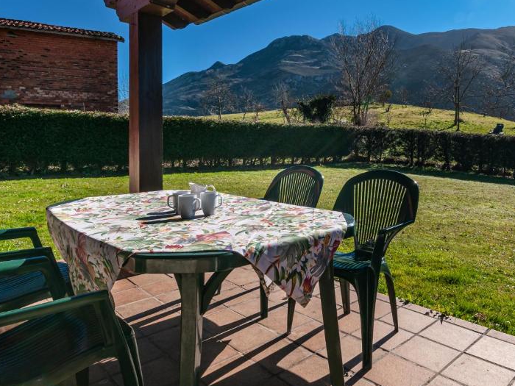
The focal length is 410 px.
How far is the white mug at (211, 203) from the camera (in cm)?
182.3
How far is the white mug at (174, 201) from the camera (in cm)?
184.9
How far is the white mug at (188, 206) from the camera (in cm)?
177.4
